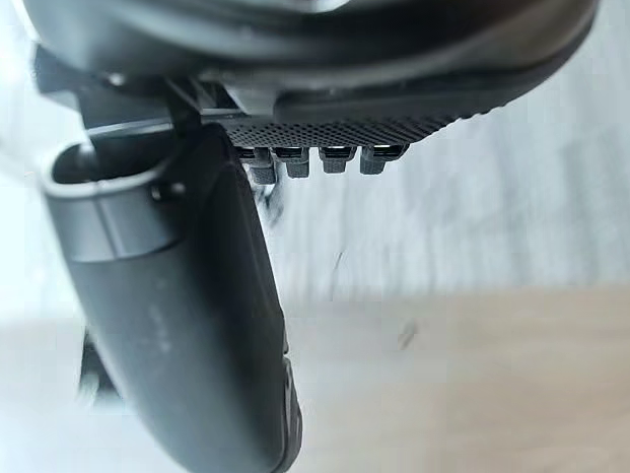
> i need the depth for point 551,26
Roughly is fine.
5 centimetres.
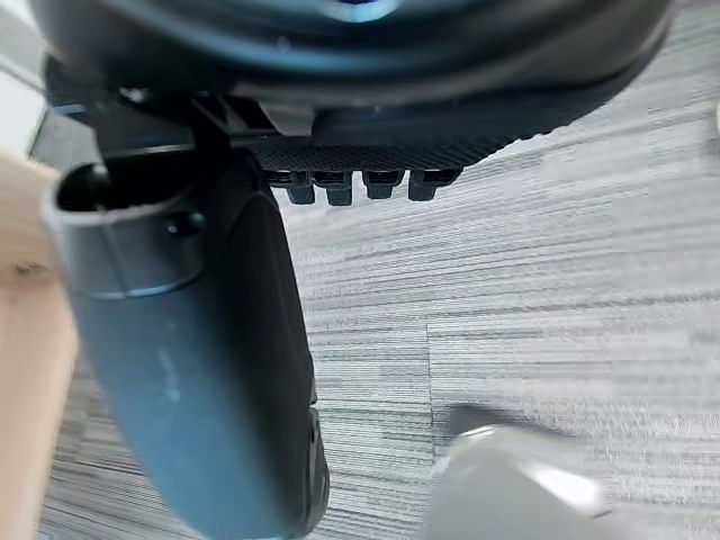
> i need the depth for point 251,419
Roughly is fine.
6 centimetres.
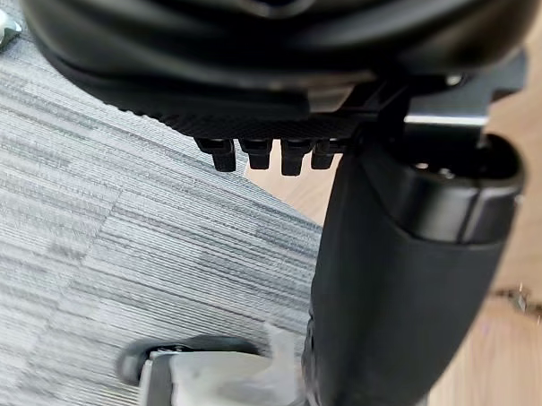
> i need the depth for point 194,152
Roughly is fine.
53 centimetres.
